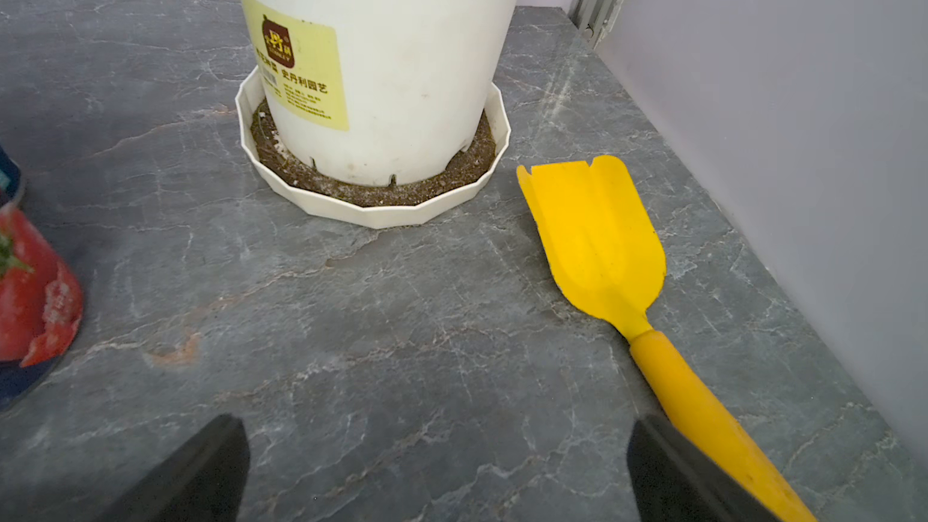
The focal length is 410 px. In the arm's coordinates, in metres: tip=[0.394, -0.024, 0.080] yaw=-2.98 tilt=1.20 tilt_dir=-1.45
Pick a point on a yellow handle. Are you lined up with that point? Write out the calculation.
Yellow handle: at (705, 422)
Spot straight below the gripper: (413, 499)
Error right in the image ≈ 0.116 m
Error up in the image ≈ 0.026 m
Image right, in the arm's axes = (cos(yaw), sin(yaw)) = (cos(-2.98), sin(-2.98)) = (-0.987, -0.161)
Image up, in the arm's axes = (-sin(yaw), cos(yaw)) = (0.161, -0.987)
Move = error right · image right + error up · image up = 0.116 · (-0.987, -0.161) + 0.026 · (0.161, -0.987) = (-0.110, -0.044) m
New position = tip + move = (0.394, -0.024) + (-0.110, -0.044) = (0.284, -0.068) m
Length of the move = √((-0.110)² + (-0.044)²) = 0.118 m
Lined up (within 0.02 m)? 0.118 ≥ 0.02, so no
